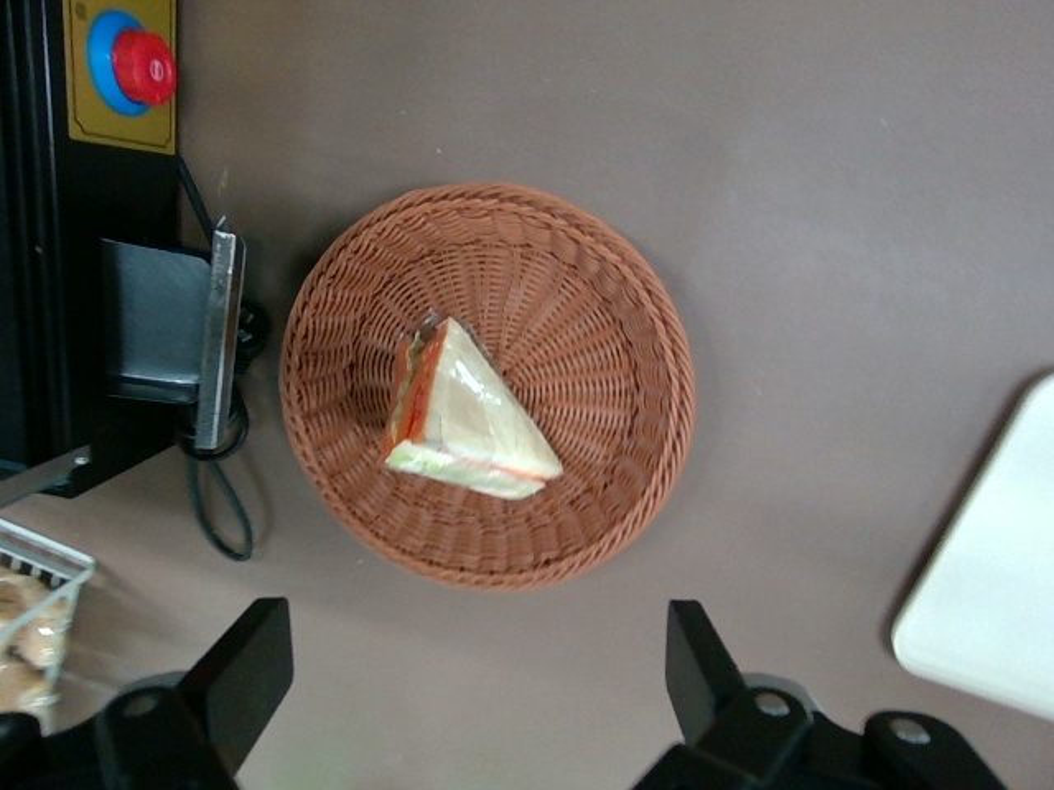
Operator: Say which is more distant from the camera: the sandwich or the cream tray.
A: the cream tray
B: the sandwich
Robot: A
Operator: Not the length, the width: how wide is the round reddish-brown wicker basket?
A: 15 cm
B: 29 cm
Robot: B
Operator: Estimate the distance that separates the round reddish-brown wicker basket located at (611, 328) and the cream tray located at (995, 593).
A: 37 cm
B: 22 cm
Robot: A
Operator: what is distance of the round reddish-brown wicker basket to the camera
A: 11 cm
B: 46 cm
C: 23 cm
Robot: B
